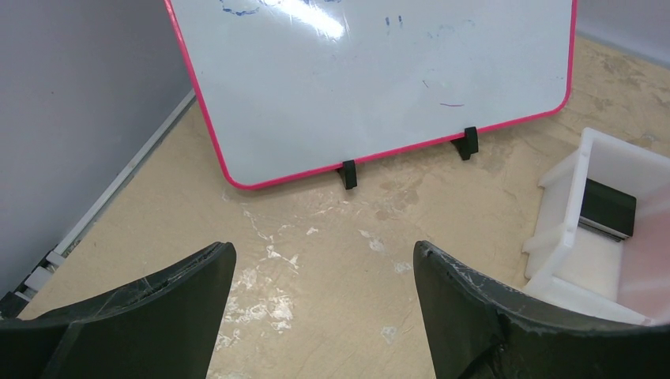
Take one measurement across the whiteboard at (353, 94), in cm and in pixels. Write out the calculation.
Real span ~ 42.1 cm
Edge pixels: (197, 94), (569, 94)
Apparent span = 569 - 197 = 372 px
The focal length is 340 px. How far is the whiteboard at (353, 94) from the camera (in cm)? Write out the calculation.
Depth = focal length * real span / apparent span = 340 * 42.1 / 372 = 38.5 cm
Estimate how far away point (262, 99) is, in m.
0.342
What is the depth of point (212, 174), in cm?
40.0
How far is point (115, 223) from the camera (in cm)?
37.3
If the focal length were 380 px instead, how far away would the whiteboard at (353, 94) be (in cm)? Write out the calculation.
Depth = focal length * real span / apparent span = 380 * 42.1 / 372 = 43.0 cm
